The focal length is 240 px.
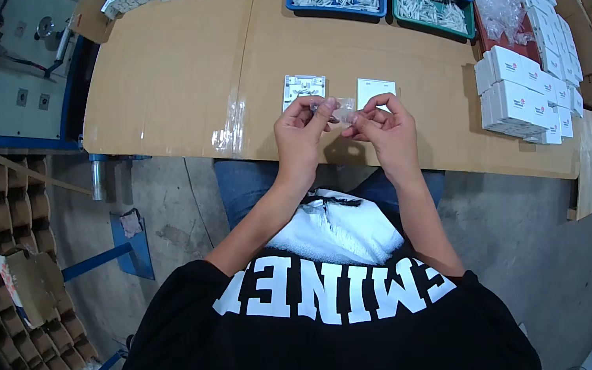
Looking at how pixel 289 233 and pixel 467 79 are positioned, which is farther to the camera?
pixel 467 79

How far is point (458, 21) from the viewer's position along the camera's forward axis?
0.410 metres

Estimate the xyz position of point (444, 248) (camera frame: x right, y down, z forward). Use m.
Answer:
(0.239, 0.107, 0.330)

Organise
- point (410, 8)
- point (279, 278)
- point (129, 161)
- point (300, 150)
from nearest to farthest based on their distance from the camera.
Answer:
point (279, 278), point (300, 150), point (410, 8), point (129, 161)

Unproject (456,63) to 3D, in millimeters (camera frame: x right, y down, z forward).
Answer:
(395, -299, 445)

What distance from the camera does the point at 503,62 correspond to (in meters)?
0.321

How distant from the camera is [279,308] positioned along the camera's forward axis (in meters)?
0.242

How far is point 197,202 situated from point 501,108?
4.527 ft

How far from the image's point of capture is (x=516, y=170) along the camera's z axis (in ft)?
1.483

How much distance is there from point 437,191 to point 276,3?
0.622 metres

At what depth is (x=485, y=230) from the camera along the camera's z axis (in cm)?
109.4

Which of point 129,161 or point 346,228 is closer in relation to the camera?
point 346,228

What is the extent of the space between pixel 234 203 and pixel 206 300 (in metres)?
0.262

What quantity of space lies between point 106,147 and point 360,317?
2.531ft

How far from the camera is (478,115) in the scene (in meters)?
0.449

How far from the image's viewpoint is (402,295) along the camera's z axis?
272mm

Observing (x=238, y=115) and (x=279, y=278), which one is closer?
(x=279, y=278)

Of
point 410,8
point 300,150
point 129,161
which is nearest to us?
point 300,150

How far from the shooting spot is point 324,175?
1.208 m

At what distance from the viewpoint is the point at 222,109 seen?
513 mm

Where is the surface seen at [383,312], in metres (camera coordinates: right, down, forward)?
(0.102, 0.157, 0.251)

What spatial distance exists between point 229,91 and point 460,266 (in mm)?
594

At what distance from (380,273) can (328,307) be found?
92 millimetres
